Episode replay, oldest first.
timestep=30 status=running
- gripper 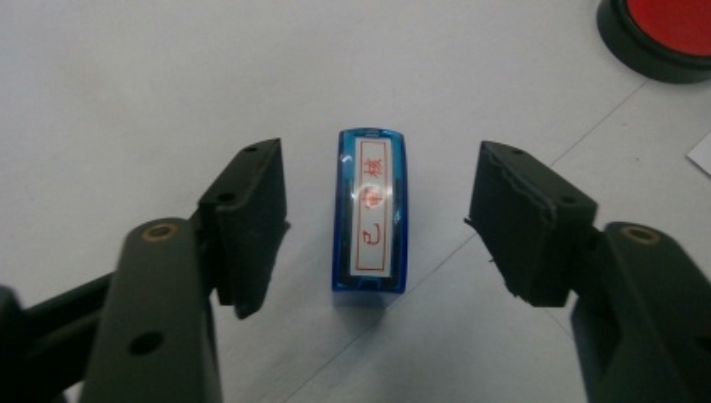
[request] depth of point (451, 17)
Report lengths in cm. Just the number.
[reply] 18.9
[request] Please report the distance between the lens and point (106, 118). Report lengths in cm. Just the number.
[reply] 16.3
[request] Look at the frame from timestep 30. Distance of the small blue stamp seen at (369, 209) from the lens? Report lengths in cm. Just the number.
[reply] 9.4
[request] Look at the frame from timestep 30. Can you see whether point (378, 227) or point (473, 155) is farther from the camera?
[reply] point (473, 155)
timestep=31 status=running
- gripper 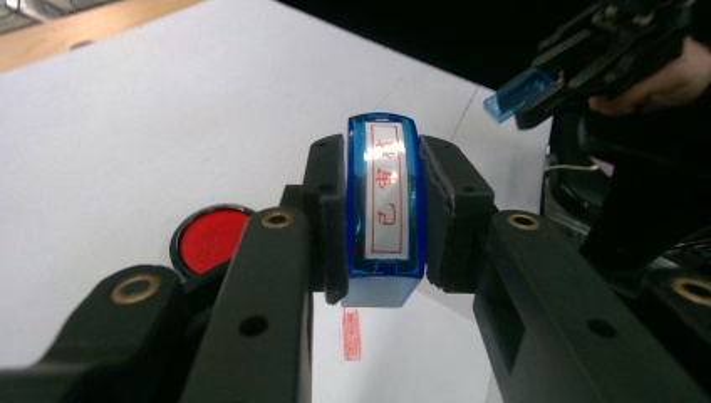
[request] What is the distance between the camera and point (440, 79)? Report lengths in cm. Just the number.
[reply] 49.1
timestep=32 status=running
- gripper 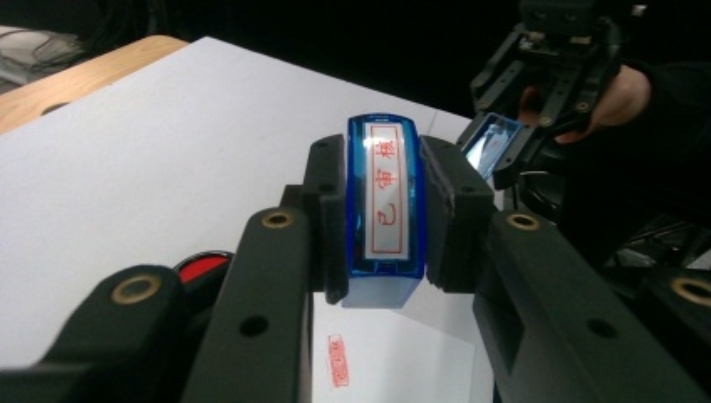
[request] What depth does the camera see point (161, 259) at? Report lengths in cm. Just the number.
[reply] 28.8
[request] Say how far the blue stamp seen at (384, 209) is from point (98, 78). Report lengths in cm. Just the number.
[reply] 57.0
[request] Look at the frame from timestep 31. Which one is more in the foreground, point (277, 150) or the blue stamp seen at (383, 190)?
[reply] blue stamp seen at (383, 190)
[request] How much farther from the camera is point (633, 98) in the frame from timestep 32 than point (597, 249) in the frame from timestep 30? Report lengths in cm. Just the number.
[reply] 19.7
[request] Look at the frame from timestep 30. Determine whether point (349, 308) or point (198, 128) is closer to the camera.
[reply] point (349, 308)
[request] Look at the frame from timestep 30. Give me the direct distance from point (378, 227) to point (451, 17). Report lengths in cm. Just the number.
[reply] 14.7
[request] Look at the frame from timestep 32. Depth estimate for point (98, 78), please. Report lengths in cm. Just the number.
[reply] 49.8
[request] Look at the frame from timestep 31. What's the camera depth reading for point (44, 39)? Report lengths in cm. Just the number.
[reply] 41.3
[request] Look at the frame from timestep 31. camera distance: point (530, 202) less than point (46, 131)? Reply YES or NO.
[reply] NO
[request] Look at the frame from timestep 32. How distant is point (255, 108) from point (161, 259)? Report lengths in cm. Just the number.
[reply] 24.4
